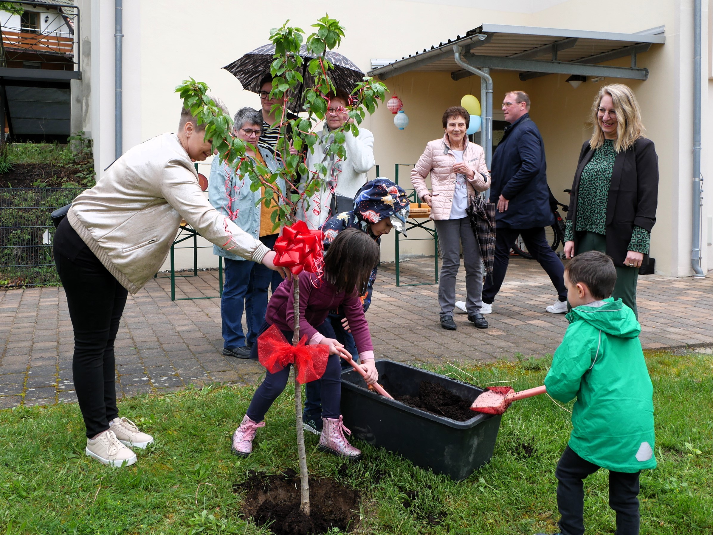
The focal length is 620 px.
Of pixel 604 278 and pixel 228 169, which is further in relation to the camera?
pixel 228 169

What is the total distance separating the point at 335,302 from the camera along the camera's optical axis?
2873mm

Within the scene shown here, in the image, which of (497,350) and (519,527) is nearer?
(519,527)

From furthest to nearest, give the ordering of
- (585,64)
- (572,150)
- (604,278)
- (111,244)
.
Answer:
(572,150)
(585,64)
(111,244)
(604,278)

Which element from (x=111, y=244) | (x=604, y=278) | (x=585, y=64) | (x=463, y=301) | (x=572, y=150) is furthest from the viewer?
(x=572, y=150)

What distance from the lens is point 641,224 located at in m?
3.83

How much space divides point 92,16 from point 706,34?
864 centimetres

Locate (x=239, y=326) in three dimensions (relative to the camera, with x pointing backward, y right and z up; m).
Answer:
(-4.80, -0.91, -0.46)

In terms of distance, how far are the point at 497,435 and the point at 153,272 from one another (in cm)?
180

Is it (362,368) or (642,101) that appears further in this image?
(642,101)

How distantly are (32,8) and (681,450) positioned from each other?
2111 cm

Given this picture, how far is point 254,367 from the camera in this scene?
4457 millimetres

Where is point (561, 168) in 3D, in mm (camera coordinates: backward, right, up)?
(-11086, 3673, 1769)

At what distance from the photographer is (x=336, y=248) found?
8.86ft

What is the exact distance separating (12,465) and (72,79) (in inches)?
400

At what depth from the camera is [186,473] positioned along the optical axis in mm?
2791

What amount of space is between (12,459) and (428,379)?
2017mm

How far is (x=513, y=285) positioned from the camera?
8.15m

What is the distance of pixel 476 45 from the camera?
7.82 metres

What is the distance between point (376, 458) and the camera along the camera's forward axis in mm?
2920

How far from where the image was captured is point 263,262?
2445 millimetres

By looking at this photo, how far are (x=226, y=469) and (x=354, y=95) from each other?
69.7 inches

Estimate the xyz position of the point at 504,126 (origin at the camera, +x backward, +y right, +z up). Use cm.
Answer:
(-1170, 280, 266)
